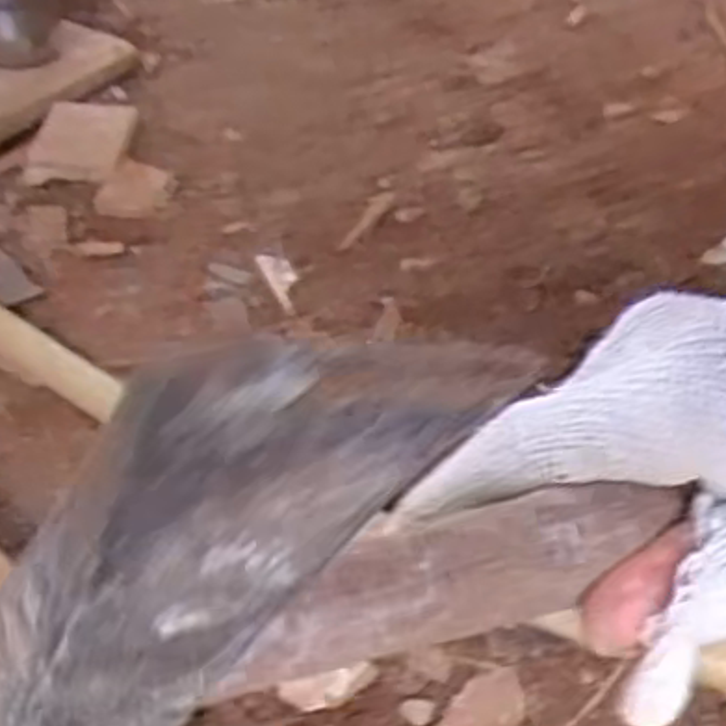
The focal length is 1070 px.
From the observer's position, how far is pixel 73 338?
1.812ft

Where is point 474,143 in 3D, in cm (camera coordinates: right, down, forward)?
(7.1, -13.8, 67.5)

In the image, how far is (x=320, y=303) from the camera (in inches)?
22.56

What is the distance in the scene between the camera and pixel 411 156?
26.16 inches

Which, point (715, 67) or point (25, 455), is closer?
point (25, 455)

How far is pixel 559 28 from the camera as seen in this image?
0.773 meters

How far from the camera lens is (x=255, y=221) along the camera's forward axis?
24.79 inches

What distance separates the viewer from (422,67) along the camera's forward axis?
2.419ft

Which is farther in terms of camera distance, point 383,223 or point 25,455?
point 383,223

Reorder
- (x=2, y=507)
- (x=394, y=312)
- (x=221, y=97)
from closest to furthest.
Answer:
(x=2, y=507), (x=394, y=312), (x=221, y=97)

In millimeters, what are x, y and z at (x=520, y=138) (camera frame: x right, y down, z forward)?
(101, -143, 678)

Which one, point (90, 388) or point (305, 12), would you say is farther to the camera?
point (305, 12)

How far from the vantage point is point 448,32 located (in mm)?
766

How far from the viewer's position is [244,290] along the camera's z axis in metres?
0.578

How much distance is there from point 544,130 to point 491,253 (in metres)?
0.129

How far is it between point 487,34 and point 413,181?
0.586 feet

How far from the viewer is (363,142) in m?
0.679

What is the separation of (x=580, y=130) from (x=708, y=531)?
0.493m

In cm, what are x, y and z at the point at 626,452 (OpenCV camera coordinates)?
(5.8, 2.0, 23.2)

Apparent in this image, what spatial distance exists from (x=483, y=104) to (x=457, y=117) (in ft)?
0.079

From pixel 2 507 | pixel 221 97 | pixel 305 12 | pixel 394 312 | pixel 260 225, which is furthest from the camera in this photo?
pixel 305 12

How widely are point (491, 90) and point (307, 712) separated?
46.1 centimetres

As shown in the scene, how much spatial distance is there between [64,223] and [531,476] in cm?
45.8
